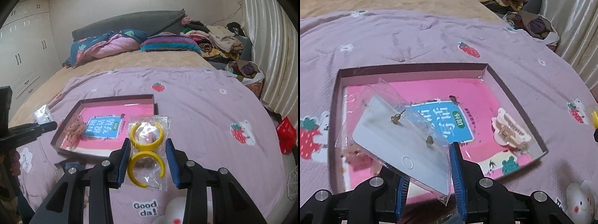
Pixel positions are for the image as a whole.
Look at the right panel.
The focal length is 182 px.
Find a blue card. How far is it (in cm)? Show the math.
Position in the image: (448, 123)
Endpoints: (430, 102), (471, 140)
Span in pixels = sqrt((471 - 430)^2 + (140 - 102)^2) = 56 px
Actual span: about 9.3 cm
Distance from the camera = focal length * actual span / span in pixels = 182 * 9.3 / 56 = 30.2 cm
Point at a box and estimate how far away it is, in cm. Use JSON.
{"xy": [519, 106], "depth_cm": 30.3}
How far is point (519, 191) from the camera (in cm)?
22.6
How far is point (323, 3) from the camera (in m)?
0.605
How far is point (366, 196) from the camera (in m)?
0.063
